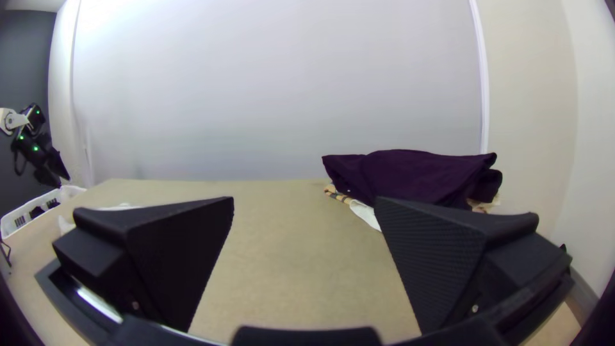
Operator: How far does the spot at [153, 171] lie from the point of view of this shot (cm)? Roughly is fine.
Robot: Around 72 cm.
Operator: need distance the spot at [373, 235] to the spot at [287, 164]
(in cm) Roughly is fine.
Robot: 41 cm
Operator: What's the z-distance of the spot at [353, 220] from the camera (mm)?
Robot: Its depth is about 356 mm.
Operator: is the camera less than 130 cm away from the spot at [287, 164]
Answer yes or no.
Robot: yes
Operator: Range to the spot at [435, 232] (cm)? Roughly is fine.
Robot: About 6 cm from the camera.
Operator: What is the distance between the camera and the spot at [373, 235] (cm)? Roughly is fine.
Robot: I'd say 30 cm.
